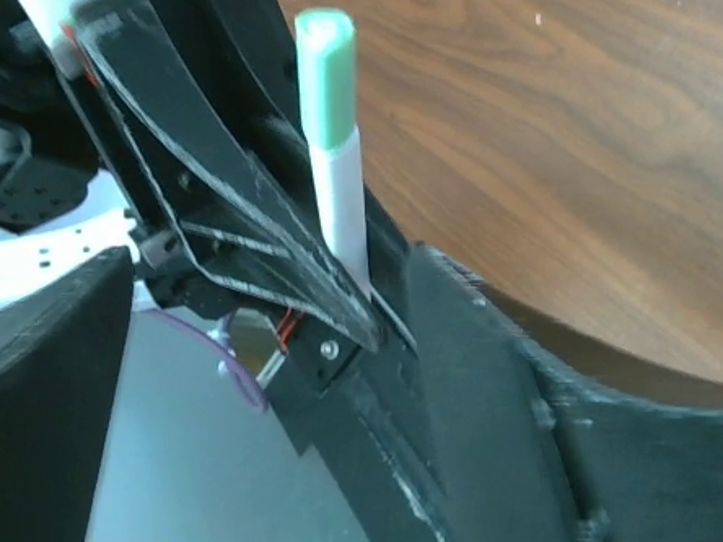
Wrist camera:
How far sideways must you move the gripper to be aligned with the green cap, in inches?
right by 0.5 in
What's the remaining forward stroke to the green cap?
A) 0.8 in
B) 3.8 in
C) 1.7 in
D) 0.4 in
A)
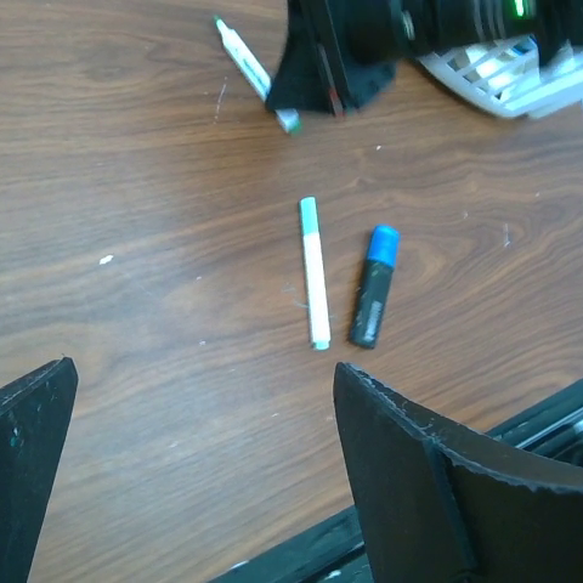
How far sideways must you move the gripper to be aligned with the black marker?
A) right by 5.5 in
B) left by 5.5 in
A)
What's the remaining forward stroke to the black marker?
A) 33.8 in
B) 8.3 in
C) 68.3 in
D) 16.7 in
B)
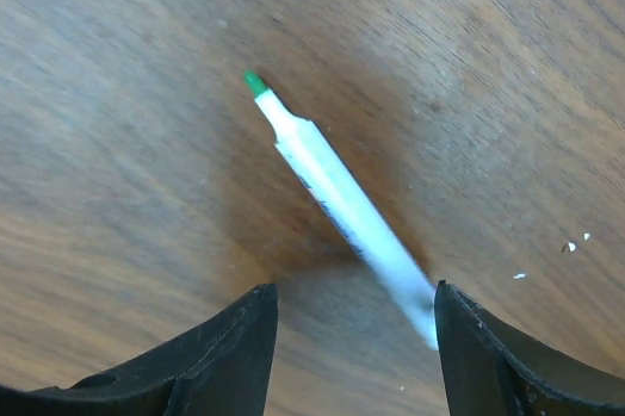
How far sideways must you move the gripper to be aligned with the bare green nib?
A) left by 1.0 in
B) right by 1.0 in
A)
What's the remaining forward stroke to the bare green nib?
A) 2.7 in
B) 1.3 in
B)
